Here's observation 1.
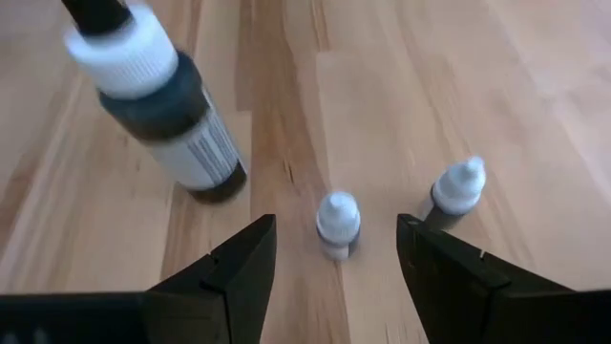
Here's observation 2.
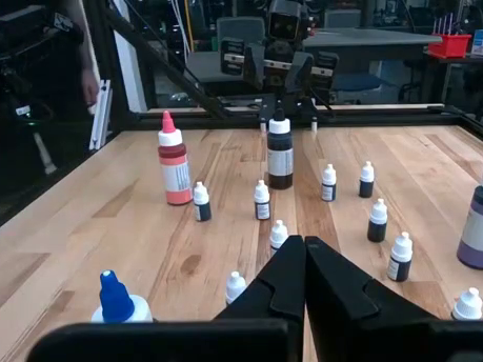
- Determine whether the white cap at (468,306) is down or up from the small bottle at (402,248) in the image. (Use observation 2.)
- down
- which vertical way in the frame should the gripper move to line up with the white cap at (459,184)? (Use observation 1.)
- up
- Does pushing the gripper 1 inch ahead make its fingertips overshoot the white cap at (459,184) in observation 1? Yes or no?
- yes
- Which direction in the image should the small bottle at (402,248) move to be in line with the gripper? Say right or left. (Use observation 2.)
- left
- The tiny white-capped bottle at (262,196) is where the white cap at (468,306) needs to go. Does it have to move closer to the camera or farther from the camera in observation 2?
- farther
